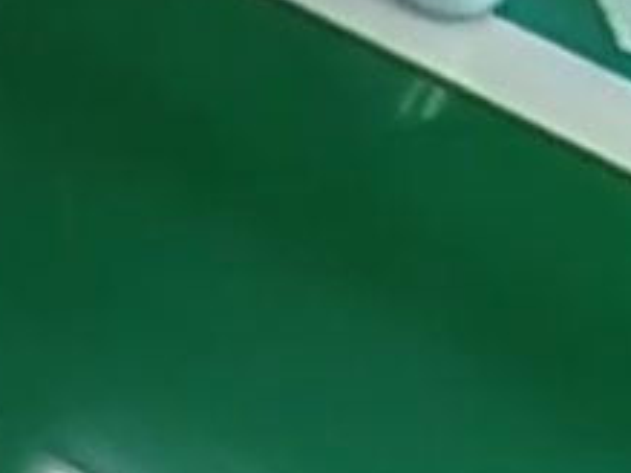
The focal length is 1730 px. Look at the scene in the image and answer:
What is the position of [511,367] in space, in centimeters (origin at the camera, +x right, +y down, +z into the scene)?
(10.9, 7.4, 100.7)

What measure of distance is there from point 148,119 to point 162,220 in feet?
0.25

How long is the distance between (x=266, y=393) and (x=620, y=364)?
0.20 meters

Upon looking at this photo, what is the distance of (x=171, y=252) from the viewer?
0.90 metres

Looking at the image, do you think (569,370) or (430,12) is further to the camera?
(569,370)

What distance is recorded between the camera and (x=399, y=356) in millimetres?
1019

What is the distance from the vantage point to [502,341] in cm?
100.0

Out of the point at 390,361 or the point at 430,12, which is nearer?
the point at 430,12

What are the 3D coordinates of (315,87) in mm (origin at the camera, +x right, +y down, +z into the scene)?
(0, -68, 801)

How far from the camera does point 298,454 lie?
3.390 feet

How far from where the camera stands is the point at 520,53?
2.428 feet

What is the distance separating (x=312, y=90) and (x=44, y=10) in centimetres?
12.9

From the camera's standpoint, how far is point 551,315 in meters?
0.99

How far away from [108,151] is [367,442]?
0.29 m

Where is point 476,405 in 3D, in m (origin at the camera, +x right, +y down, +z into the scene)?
(0.091, 0.096, 1.020)

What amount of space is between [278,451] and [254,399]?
0.04m

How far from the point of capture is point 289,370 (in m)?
1.02

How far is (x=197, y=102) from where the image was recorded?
2.662ft

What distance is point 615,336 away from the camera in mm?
998

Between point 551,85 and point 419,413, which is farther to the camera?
point 419,413

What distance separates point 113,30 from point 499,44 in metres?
0.17
